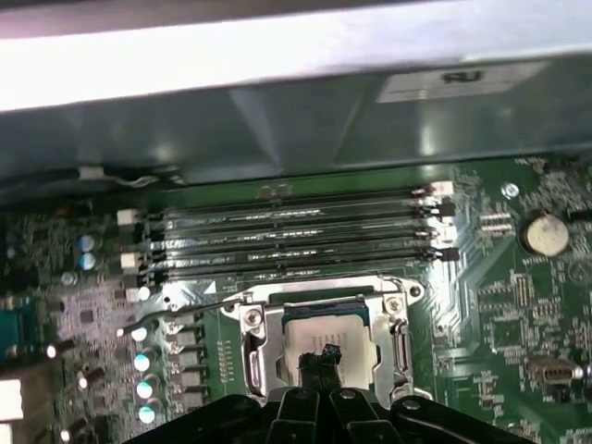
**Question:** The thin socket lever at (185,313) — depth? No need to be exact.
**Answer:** approximately 18 centimeters

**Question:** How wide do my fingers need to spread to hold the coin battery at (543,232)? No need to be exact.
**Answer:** approximately 2 centimeters

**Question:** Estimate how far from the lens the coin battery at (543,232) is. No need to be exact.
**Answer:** approximately 18 centimeters

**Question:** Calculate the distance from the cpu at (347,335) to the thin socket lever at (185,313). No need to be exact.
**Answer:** approximately 8 centimeters

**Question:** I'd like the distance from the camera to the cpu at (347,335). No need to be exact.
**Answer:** approximately 18 centimeters

